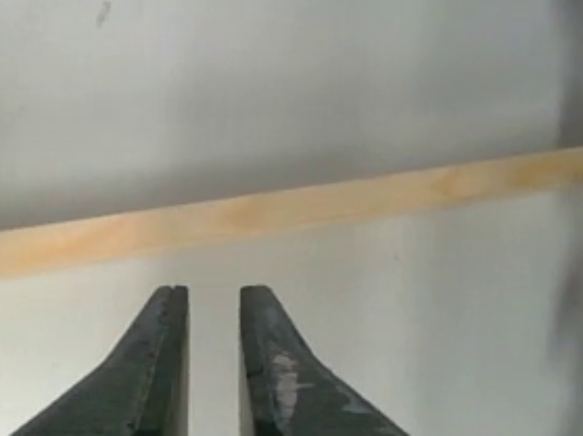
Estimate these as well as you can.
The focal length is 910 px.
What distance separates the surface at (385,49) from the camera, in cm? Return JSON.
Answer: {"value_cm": 39.7}
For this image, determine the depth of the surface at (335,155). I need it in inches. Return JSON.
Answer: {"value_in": 15.1}
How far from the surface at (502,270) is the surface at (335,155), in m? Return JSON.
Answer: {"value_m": 0.088}
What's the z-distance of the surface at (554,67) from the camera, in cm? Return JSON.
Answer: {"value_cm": 41.9}
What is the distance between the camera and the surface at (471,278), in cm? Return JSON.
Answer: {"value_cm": 39.3}
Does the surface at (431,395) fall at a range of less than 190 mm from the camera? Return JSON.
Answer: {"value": false}
